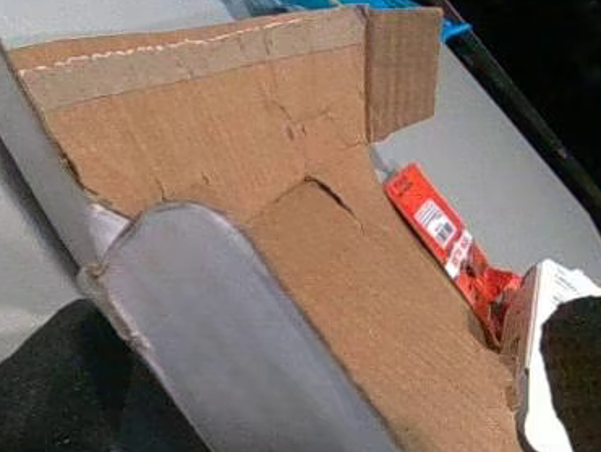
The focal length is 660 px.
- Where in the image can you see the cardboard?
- x=295, y=208
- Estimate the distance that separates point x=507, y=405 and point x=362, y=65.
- 4.9 in
